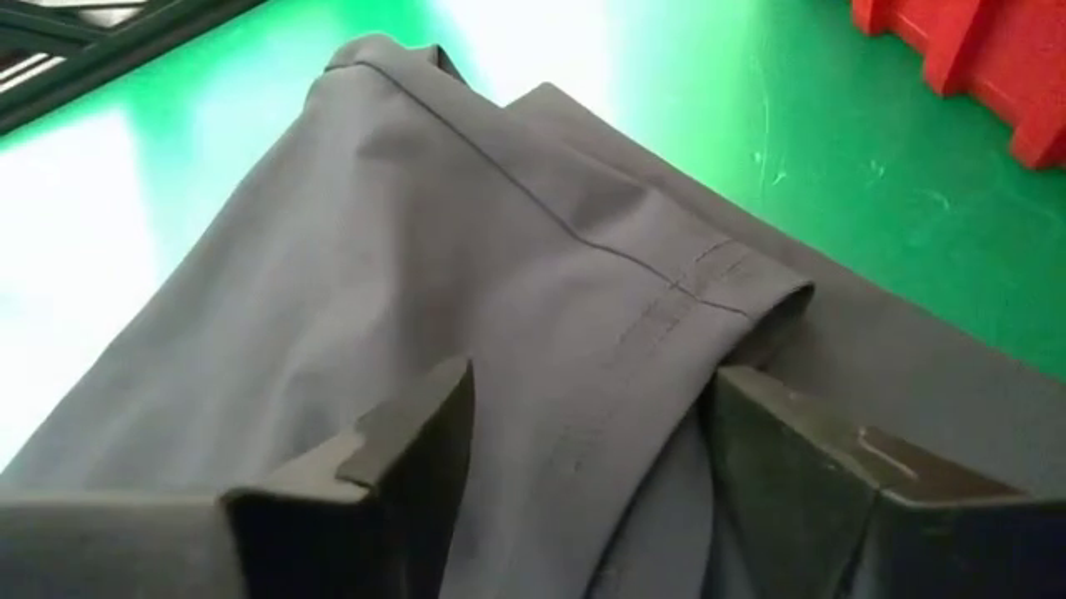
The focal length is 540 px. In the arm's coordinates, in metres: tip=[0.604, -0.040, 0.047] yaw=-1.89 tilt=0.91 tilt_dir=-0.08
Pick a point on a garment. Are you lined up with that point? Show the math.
Garment: at (423, 238)
Where the gripper would land if lowered vertically: (611, 439)
Error right in the picture ≈ -0.058 m
Error up in the picture ≈ 0.073 m
Picture right, in the arm's axes = (cos(yaw), sin(yaw)) = (cos(-1.89), sin(-1.89)) = (-0.314, -0.949)
Picture up, in the arm's axes = (-sin(yaw), cos(yaw)) = (0.949, -0.314)
Move = error right × picture right + error up × picture up = -0.058 × (-0.314, -0.949) + 0.073 × (0.949, -0.314) = (0.087, 0.032) m
New position = tip + move = (0.604, -0.040) + (0.087, 0.032) = (0.691, -0.008) m
Length of the move = √(0.087² + 0.032²) = 0.093 m
Lined up (within 0.02 m)? 0.093 ≥ 0.02, so no
